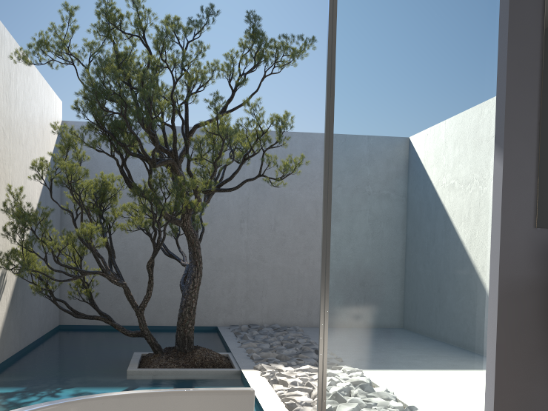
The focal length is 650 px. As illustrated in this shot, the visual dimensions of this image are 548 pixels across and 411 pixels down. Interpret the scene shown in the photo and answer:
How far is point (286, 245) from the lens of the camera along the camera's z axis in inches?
364

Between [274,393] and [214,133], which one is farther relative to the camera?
[214,133]

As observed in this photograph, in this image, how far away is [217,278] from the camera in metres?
9.07

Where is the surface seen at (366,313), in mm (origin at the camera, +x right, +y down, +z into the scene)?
(480, 557, 3352)

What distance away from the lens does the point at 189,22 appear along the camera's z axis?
603 cm

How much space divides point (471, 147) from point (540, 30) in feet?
2.17

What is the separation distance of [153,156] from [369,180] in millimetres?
2366

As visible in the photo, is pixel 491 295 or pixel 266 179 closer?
pixel 491 295

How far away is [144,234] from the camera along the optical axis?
896 centimetres

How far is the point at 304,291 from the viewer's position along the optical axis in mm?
9246

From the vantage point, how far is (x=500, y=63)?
3495 mm

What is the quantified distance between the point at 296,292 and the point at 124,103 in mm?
4816

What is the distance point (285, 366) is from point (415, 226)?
293cm

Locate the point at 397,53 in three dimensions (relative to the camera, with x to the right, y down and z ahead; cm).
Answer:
(63, -77, 346)

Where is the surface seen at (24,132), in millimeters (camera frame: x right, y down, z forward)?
(-2528, -729, 6685)

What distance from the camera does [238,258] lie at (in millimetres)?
9137

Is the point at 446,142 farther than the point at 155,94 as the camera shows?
No

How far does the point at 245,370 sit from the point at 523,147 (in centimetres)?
325

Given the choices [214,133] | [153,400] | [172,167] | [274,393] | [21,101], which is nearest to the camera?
[153,400]

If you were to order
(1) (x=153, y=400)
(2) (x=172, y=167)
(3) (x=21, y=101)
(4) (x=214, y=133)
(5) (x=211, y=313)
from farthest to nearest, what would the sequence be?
1. (5) (x=211, y=313)
2. (3) (x=21, y=101)
3. (2) (x=172, y=167)
4. (4) (x=214, y=133)
5. (1) (x=153, y=400)

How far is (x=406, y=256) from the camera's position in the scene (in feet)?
11.2

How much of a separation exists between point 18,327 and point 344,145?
14.6 ft

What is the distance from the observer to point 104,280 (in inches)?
348
